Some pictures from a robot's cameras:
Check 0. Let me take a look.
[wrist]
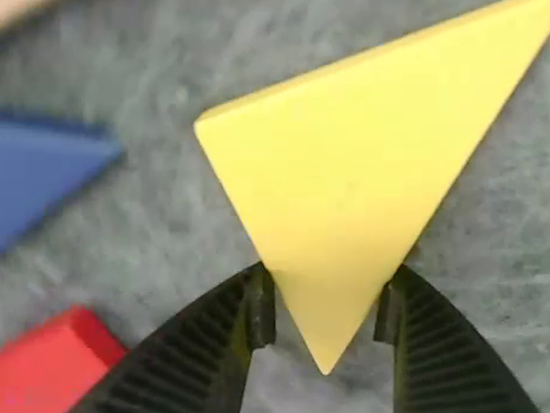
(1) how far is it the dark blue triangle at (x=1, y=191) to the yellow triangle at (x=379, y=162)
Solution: ~0.077m
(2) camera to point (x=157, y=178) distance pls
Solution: ~0.119m
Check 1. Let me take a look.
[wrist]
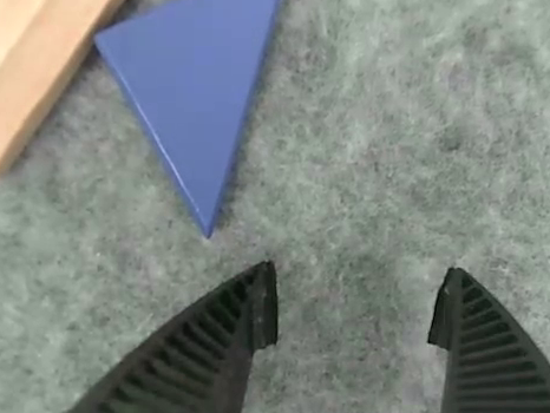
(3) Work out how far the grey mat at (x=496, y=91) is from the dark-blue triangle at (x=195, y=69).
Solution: ~0.078m
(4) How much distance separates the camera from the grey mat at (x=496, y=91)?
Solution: ~0.137m
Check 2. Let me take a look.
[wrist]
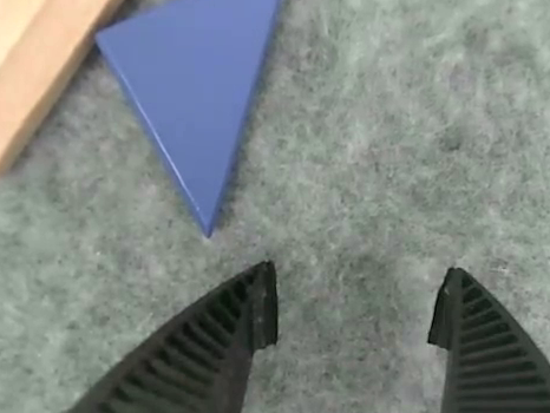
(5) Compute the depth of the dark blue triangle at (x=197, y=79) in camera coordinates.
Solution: ~0.113m
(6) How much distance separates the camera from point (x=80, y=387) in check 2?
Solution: ~0.124m
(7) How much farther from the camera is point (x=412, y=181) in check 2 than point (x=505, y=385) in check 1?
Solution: 0.045m
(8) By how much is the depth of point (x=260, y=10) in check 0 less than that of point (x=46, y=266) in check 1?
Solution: 0.022m
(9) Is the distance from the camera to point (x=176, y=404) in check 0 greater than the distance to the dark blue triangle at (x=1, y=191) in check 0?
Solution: No
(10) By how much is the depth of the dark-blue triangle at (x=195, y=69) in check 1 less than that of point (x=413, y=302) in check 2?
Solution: 0.023m
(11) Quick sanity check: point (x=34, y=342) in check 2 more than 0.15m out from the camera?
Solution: No
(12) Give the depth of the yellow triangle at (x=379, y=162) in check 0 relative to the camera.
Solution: ~0.104m
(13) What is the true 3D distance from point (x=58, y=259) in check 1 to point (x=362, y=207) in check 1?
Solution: ~0.071m
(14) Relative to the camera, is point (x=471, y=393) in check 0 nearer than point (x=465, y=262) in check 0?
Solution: Yes
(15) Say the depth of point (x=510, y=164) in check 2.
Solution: ~0.139m
